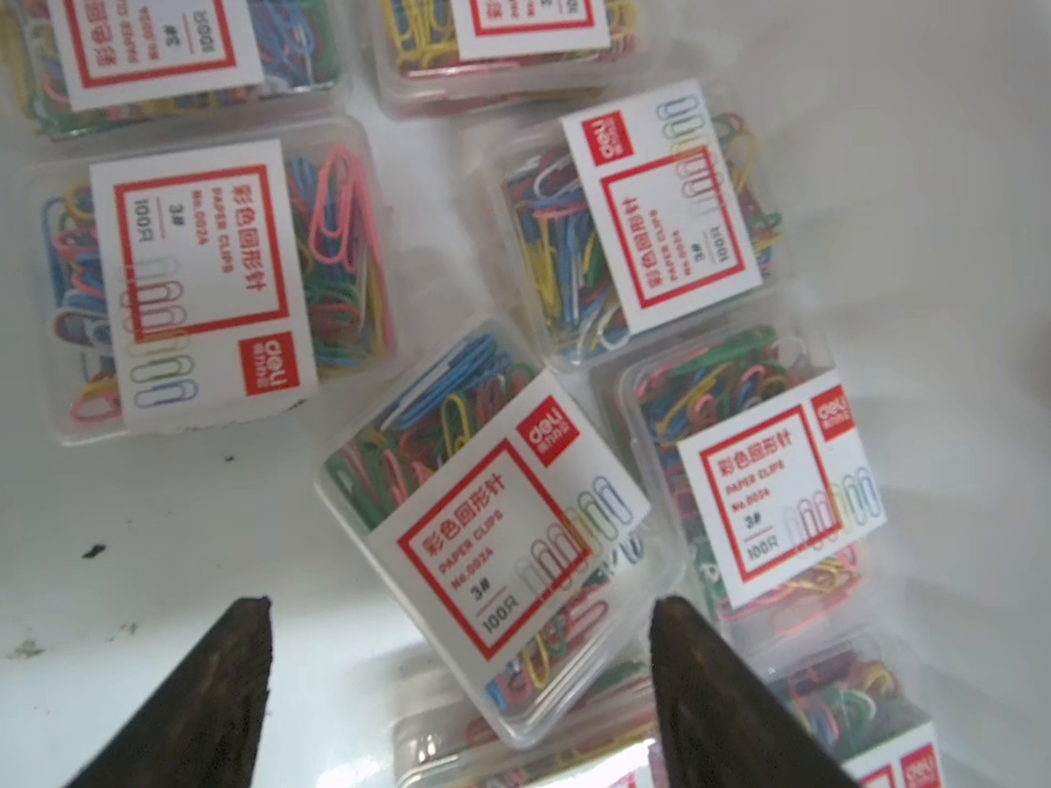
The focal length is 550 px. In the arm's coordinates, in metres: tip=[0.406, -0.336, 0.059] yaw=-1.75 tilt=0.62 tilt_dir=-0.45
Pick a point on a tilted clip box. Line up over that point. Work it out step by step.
Tilted clip box: pixel (493, 536)
Spot straight below the gripper: (449, 613)
Error right in the picture ≈ 0.008 m
Error up in the picture ≈ 0.013 m
Picture right, in the arm's axes = (cos(yaw), sin(yaw)) = (cos(-1.75), sin(-1.75)) = (-0.178, -0.984)
Picture up, in the arm's axes = (-sin(yaw), cos(yaw)) = (0.984, -0.178)
Move = error right * picture right + error up * picture up = 0.008 * (-0.178, -0.984) + 0.013 * (0.984, -0.178) = (0.011, -0.010) m
New position = tip + move = (0.406, -0.336) + (0.011, -0.010) = (0.417, -0.346) m
Distance to move = sqrt(0.011^2 + (-0.010)^2) = 0.015 m
Lined up before moving (within 0.02 m)? 0.015 < 0.02, so yes
